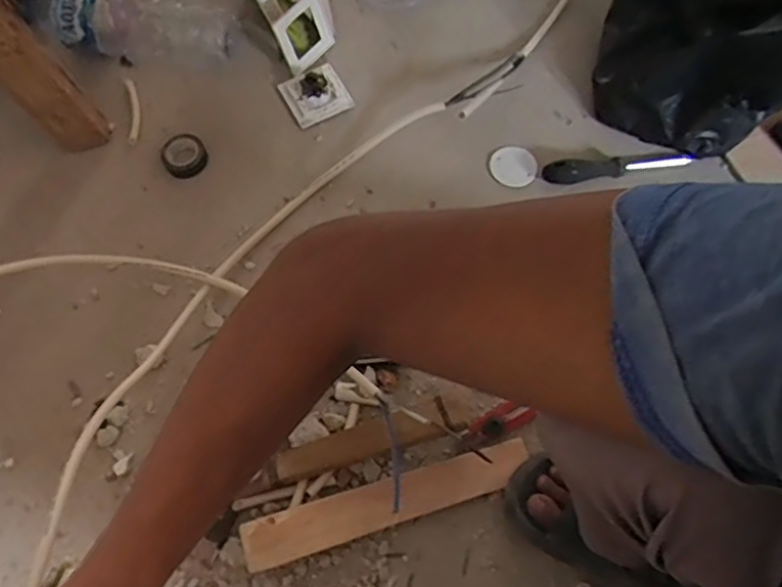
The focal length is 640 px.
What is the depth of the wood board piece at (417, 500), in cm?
67.6
